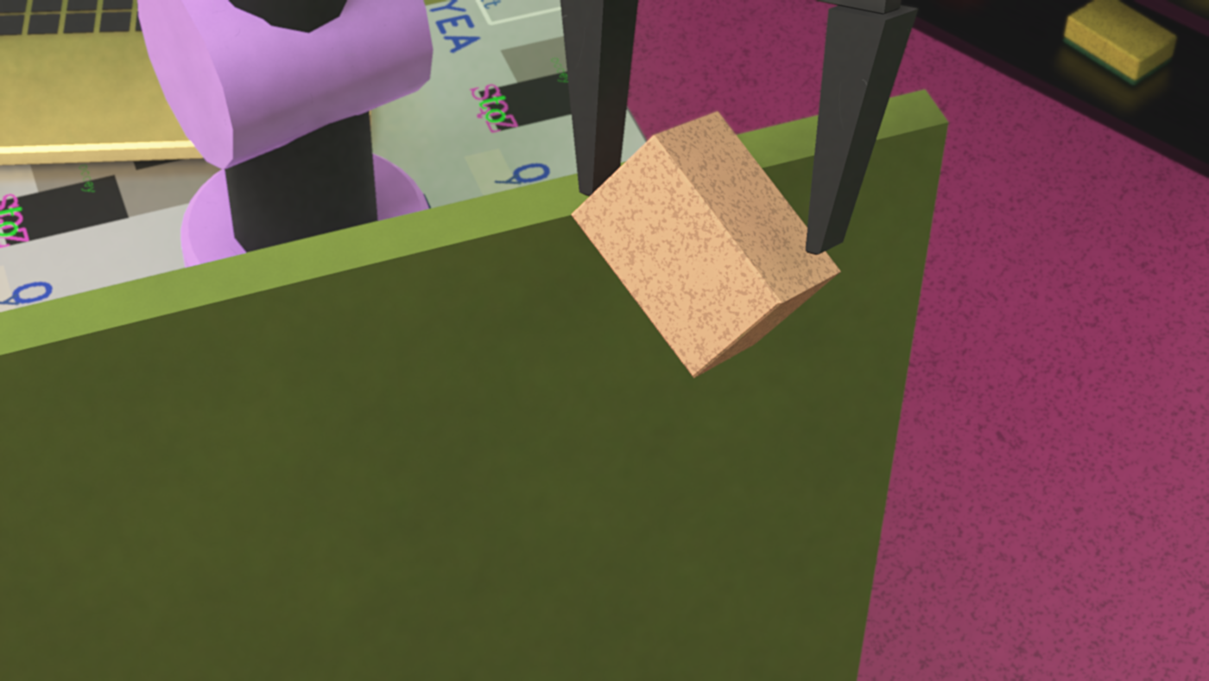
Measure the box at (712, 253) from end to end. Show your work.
Real span ≈ 7.1 cm
Edges: (636, 153), (771, 329)
Span in the image = √((771 − 636)² + (329 − 153)²) = 222 px
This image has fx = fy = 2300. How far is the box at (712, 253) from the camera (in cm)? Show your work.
Depth = focal length × real span / span in the image = 2300 × 7.1 / 222 = 73.6 cm
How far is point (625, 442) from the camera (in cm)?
92.4
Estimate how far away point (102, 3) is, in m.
1.244
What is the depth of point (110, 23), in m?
1.231
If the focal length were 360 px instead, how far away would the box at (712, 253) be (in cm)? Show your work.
Depth = focal length × real span / span in the image = 360 × 7.1 / 222 = 11.5 cm
